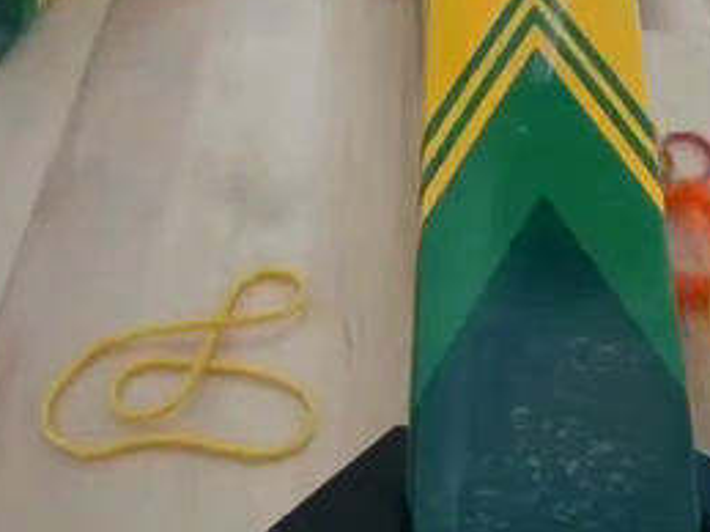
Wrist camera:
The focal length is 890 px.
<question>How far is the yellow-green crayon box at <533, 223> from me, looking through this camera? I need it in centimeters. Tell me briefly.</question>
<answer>The camera sees the yellow-green crayon box at <533, 223> at a depth of 9 cm.</answer>
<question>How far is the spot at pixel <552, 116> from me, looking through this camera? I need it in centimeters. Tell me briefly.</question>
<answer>The camera sees the spot at pixel <552, 116> at a depth of 10 cm.</answer>
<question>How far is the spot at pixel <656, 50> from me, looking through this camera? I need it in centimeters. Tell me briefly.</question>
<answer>The camera sees the spot at pixel <656, 50> at a depth of 39 cm.</answer>
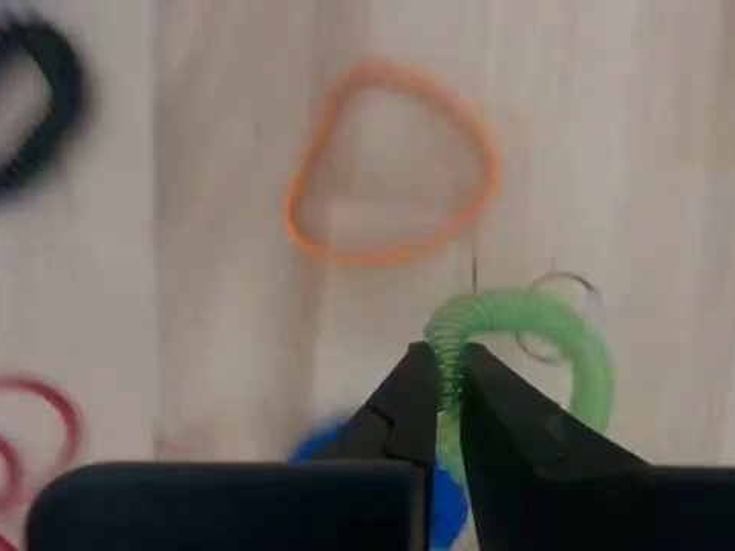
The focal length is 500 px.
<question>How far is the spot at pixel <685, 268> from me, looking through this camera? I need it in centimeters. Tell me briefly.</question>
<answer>The camera sees the spot at pixel <685, 268> at a depth of 15 cm.</answer>
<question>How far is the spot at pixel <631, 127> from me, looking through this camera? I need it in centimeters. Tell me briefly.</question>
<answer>The camera sees the spot at pixel <631, 127> at a depth of 14 cm.</answer>
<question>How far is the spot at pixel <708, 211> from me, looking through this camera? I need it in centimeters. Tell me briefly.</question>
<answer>The camera sees the spot at pixel <708, 211> at a depth of 14 cm.</answer>
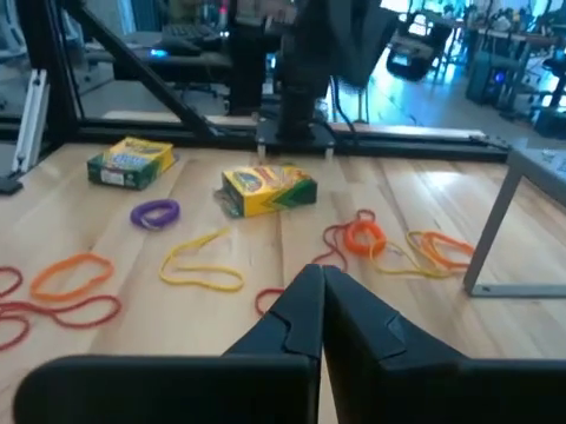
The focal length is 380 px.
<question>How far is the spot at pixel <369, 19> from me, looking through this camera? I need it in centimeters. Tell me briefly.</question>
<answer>The camera sees the spot at pixel <369, 19> at a depth of 29 cm.</answer>
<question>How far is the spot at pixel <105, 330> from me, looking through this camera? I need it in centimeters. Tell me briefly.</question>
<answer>The camera sees the spot at pixel <105, 330> at a depth of 29 cm.</answer>
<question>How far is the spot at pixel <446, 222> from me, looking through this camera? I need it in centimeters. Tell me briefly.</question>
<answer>The camera sees the spot at pixel <446, 222> at a depth of 46 cm.</answer>
